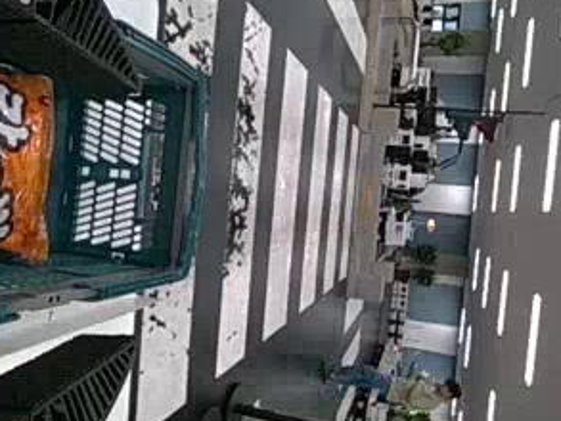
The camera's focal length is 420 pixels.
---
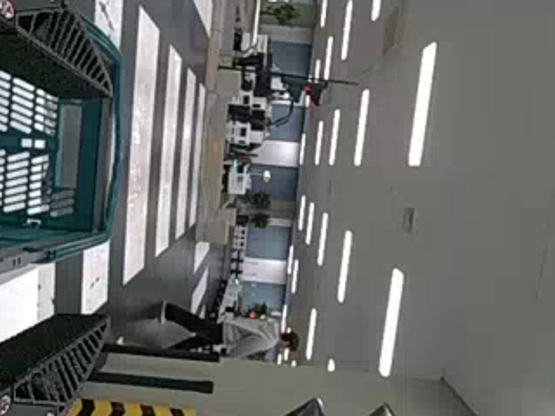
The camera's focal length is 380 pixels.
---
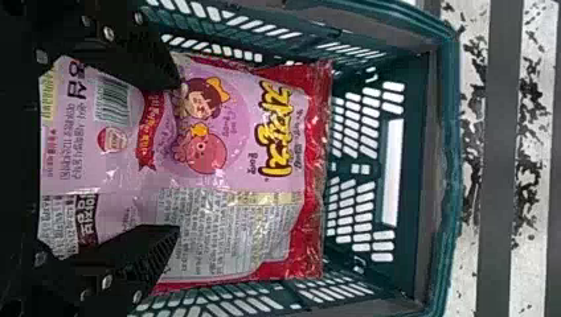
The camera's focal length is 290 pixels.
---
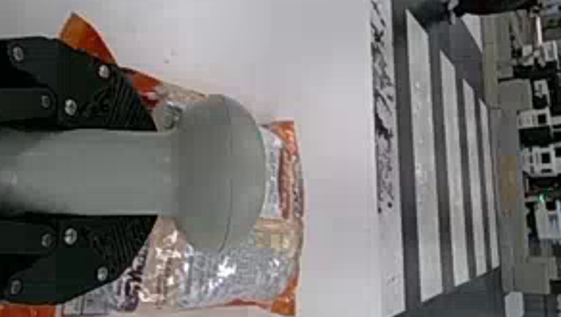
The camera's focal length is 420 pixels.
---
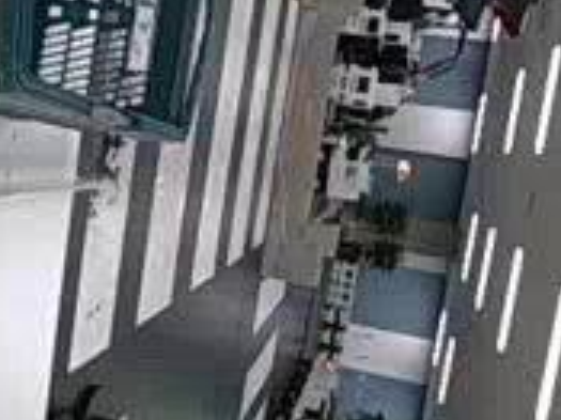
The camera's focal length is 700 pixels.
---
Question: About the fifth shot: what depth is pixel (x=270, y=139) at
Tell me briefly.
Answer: Pixel (x=270, y=139) appears at a camera distance of 6.2m.

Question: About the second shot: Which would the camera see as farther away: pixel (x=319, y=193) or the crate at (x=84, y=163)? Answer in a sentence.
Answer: Of the two, pixel (x=319, y=193) and the crate at (x=84, y=163), the farther is pixel (x=319, y=193).

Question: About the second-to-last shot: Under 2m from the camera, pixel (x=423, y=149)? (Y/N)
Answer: N

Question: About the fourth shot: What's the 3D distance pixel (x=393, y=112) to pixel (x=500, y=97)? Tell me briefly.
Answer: Measured point to point, pixel (x=393, y=112) and pixel (x=500, y=97) are 4.2m apart.

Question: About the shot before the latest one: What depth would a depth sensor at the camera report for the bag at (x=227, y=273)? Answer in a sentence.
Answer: The bag at (x=227, y=273) has a depth from the camera of 0.3m.

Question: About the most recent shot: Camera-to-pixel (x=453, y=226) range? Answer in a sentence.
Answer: The distance from the camera to pixel (x=453, y=226) comes out to 14.6m.

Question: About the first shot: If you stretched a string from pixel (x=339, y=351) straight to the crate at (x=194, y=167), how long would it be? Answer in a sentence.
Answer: The straight-line distance between pixel (x=339, y=351) and the crate at (x=194, y=167) is 6.6m.

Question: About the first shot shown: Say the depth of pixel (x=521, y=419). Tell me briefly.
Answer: The camera sees pixel (x=521, y=419) at a depth of 5.7m.

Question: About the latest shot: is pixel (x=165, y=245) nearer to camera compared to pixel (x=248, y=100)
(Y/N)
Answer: Y

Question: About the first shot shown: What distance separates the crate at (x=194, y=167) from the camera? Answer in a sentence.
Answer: Seen from the camera, the crate at (x=194, y=167) lies at a depth of 0.4m.

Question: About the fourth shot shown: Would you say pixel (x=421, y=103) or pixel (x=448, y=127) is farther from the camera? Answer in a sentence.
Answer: Out of pixel (x=421, y=103) and pixel (x=448, y=127), the one further from the camera is pixel (x=448, y=127).

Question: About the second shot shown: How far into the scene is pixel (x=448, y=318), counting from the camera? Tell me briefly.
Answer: The distance between the lens and pixel (x=448, y=318) is 3.2m.

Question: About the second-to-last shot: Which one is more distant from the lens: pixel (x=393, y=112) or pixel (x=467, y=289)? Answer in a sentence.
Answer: Of the pair pixel (x=393, y=112) and pixel (x=467, y=289), the one farther out is pixel (x=467, y=289).

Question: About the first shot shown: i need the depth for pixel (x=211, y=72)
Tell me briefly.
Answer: The depth of pixel (x=211, y=72) is 2.2m.

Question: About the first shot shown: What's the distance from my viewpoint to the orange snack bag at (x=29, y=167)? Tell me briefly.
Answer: The depth at the orange snack bag at (x=29, y=167) is 0.4m.

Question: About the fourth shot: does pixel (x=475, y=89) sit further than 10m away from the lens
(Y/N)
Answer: N

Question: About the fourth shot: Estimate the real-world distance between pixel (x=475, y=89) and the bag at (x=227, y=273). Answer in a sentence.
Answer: Measured in 3D, the distance from pixel (x=475, y=89) to the bag at (x=227, y=273) is 5.8m.

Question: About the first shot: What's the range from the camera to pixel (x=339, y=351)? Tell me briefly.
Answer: The estimated depth of pixel (x=339, y=351) from the camera is 6.5m.

